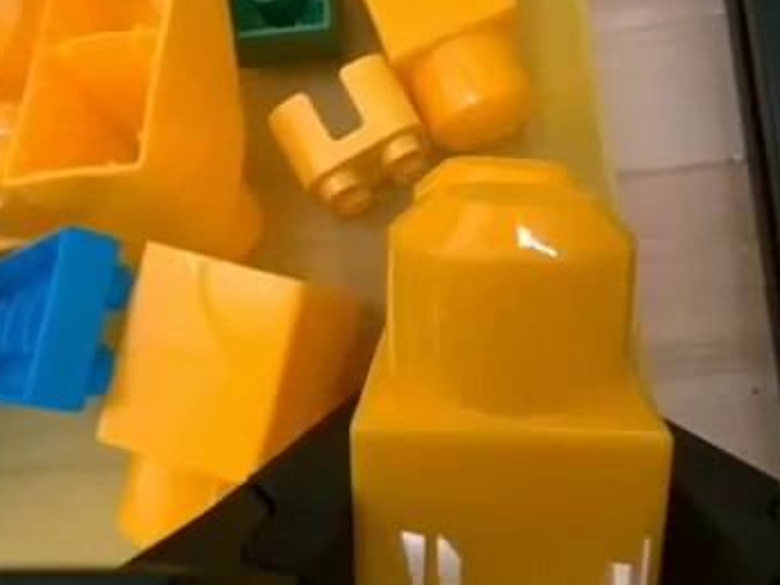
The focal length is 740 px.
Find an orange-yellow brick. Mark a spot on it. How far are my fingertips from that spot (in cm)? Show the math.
Where the fingertips would meet: pixel (494, 423), depth ≈ 10.9 cm
Orange-yellow brick: pixel (506, 397), depth ≈ 7.5 cm
Forward = object depth - fingertip depth = 7.5 - 10.9 = -3.4 cm
Right of the fingertips ≈ -0.2 cm
Down from the fingertips ≈ -0.8 cm
Straight-line distance = √(forward² + right² + down²) = √((-3.4)² + (-0.2)² + (-0.8)²) = 3.5 cm
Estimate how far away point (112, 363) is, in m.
0.13
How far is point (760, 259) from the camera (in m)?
0.18
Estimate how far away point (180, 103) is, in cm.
14.5
